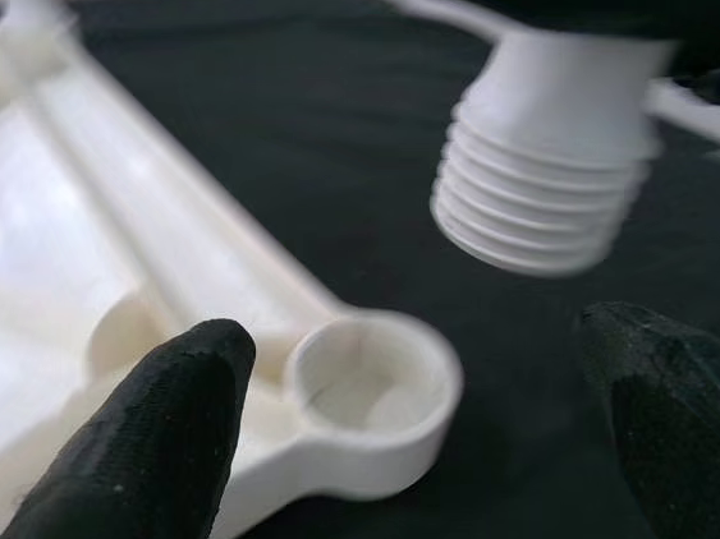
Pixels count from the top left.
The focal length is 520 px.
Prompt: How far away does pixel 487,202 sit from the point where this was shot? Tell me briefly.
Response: Depth: 14.2 cm.

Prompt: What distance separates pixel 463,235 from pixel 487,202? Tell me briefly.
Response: Just about 1.4 cm.

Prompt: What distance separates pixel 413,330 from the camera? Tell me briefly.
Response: Somewhere near 18.4 cm.

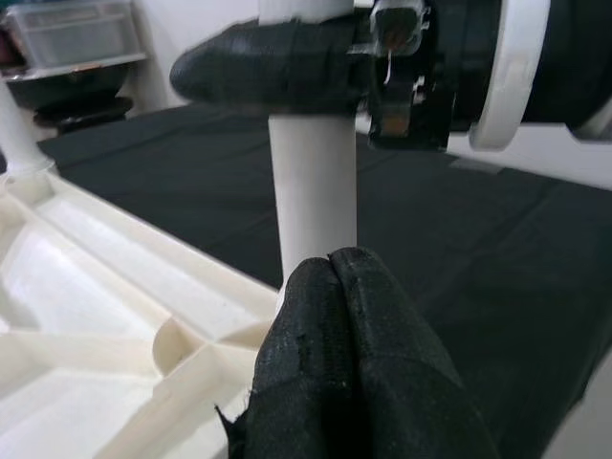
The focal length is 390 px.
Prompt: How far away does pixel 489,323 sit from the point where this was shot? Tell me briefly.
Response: Depth: 27.3 cm.

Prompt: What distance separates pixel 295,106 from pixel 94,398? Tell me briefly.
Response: Just about 21.2 cm.

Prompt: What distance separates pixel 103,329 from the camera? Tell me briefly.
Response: Somewhere near 26.8 cm.

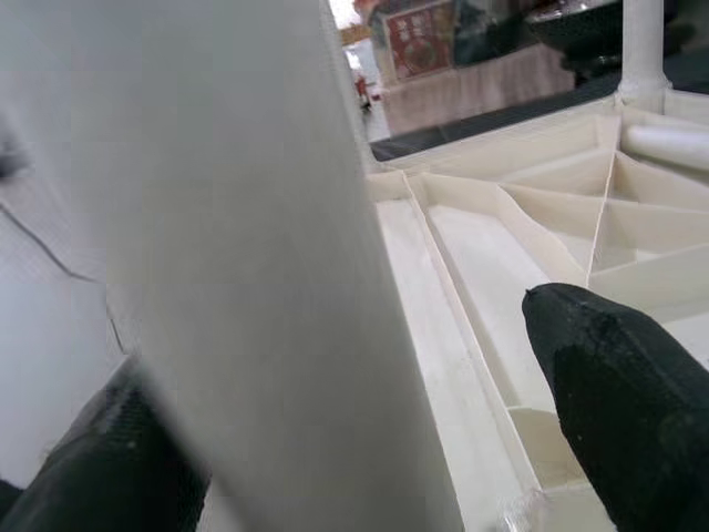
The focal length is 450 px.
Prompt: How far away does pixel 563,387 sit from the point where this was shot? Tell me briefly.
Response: Depth: 8.0 cm.

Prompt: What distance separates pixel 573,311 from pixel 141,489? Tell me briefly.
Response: Just about 7.3 cm.

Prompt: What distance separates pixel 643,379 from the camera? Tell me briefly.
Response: Somewhere near 6.3 cm.

